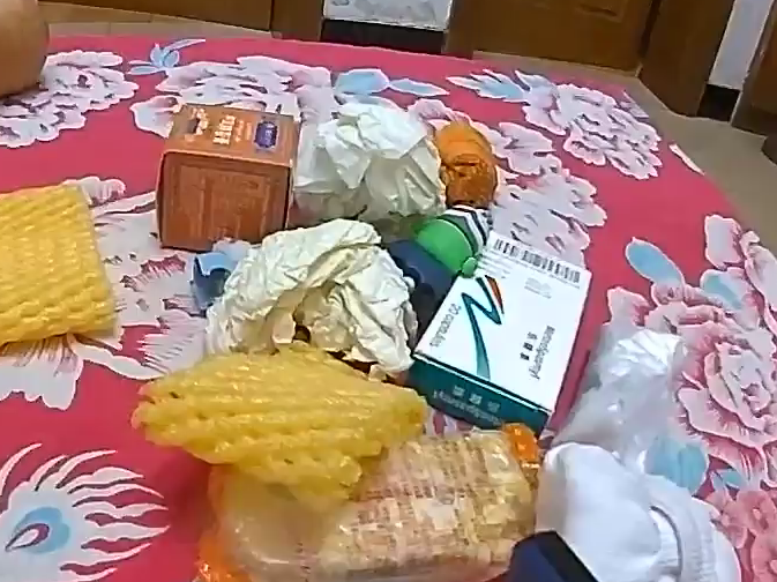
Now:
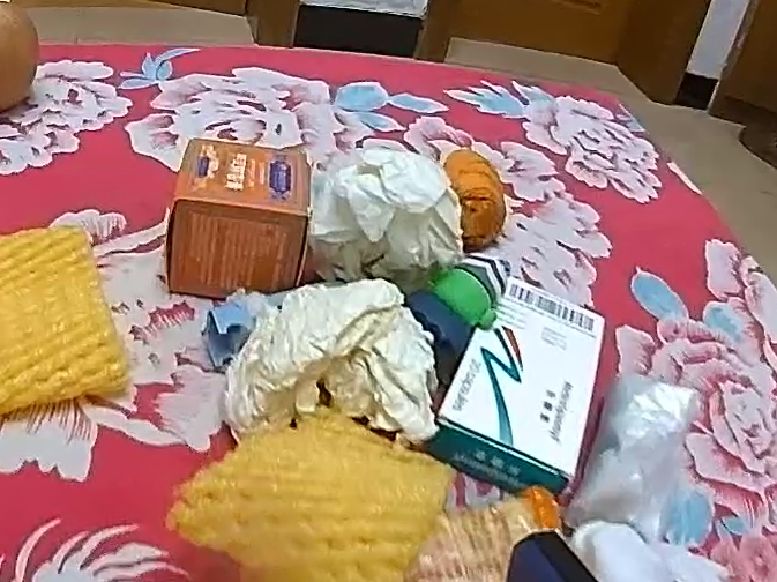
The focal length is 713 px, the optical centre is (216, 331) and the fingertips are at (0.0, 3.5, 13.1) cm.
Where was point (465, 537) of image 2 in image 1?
[436, 461]
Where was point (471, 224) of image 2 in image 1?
[459, 188]
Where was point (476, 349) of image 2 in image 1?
[456, 294]
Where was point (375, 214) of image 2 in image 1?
[353, 162]
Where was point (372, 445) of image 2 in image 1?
[346, 375]
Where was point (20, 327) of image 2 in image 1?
[14, 270]
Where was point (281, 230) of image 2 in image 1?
[265, 181]
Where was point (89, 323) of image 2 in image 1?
[79, 267]
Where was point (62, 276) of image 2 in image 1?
[58, 228]
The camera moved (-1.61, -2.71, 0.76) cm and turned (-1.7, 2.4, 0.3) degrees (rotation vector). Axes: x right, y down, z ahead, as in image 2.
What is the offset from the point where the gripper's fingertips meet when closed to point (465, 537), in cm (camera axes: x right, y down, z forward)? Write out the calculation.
Match in image 1: (436, 461)
Lens distortion: too large to triangulate
Estimated depth: about 18.1 cm
Right of the camera: about 6.8 cm
Down from the camera: about 5.6 cm
Offset = (right, down, depth) - fingertips = (6.8, 5.6, 18.1) - (0.0, 3.5, 13.1) = (6.8, 2.1, 5.0) cm
Between the fingers? no
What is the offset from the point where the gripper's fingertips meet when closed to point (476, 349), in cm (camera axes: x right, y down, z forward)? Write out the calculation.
Match in image 1: (456, 294)
Lens distortion: small
Without the rotation = (456, 294) rotated by (1.7, -2.4, -0.3) degrees = (423, 272)
Parallax in y = 272 - 349 = -77 px
Pixels from centre = 272 - 331 = -59 px
Depth = (focal length * move down - pixels from centre * move ahead) / parallax = (713 * (-2.71) - (-59) * 0.76) / (-77) = (-1932.23 - (-44.84)) / (-77) = -1887.39 / (-77) = 24.5 cm
Right of the camera: about 9.4 cm
Down from the camera: about 0.6 cm
Offset = (right, down, depth) - fingertips = (9.4, 0.6, 24.5) - (0.0, 3.5, 13.1) = (9.4, -2.9, 11.4) cm
Between the fingers? no
